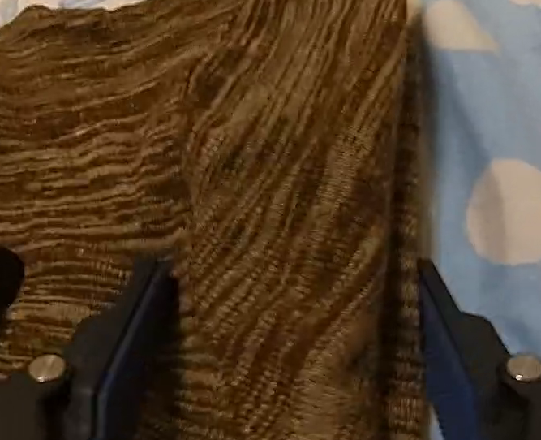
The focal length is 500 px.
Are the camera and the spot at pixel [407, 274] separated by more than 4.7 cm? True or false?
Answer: True.
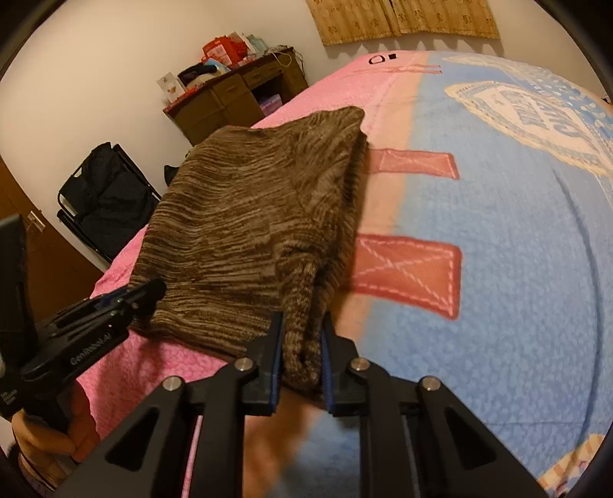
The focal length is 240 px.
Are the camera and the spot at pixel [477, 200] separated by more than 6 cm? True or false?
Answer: True.
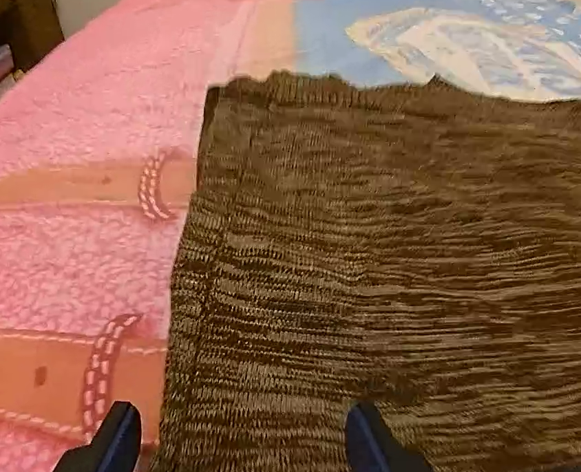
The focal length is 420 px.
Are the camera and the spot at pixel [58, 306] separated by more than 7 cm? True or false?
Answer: True.
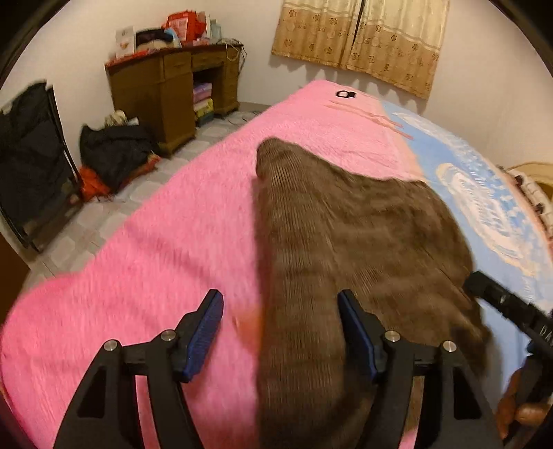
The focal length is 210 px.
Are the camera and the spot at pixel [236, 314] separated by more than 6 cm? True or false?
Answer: True.
